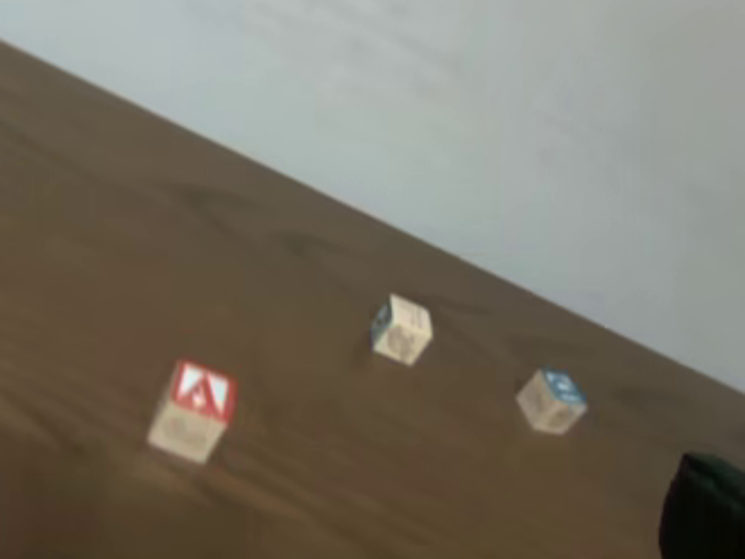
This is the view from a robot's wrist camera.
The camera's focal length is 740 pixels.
Let me know the depth of the white block near (x=549, y=399). (Unit: centimetres) A rough figure will do.
50 cm

I'm about to grab the white block near (x=549, y=399). How wide is it? (Unit: centimetres) A rough figure will do.
4 cm

